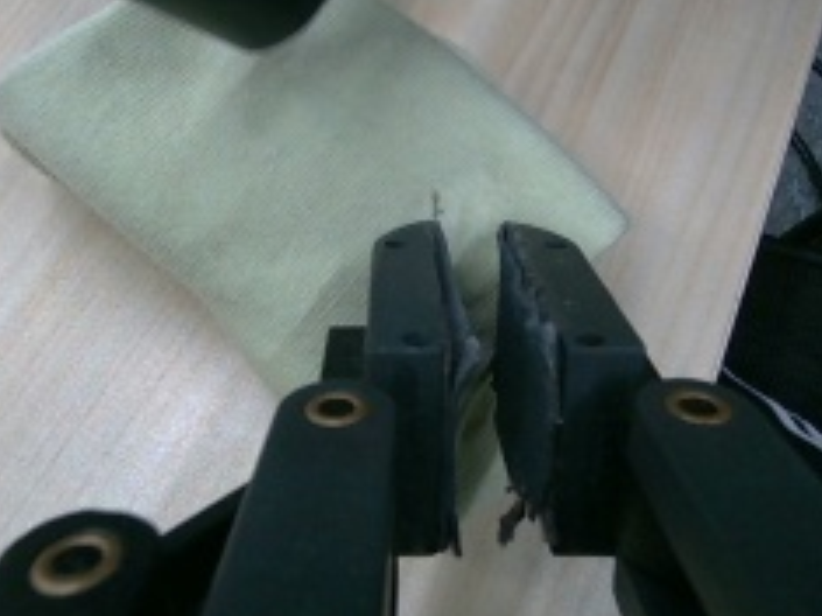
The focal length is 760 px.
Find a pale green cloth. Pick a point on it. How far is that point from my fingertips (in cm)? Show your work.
Where the fingertips would meet: pixel (474, 285), depth ≈ 11.4 cm
Pale green cloth: pixel (253, 159), depth ≈ 10.6 cm
Forward = object depth − fingertip depth = 10.6 − 11.4 = -0.8 cm
Right of the fingertips ≈ -3.1 cm
Down from the fingertips ≈ -1.8 cm
Total distance = √(forward² + right² + down²) = √((-0.8)² + (-3.1)² + (-1.8)²) = 3.7 cm
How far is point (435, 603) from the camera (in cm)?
10.9
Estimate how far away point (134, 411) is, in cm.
12.2
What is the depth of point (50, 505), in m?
0.12
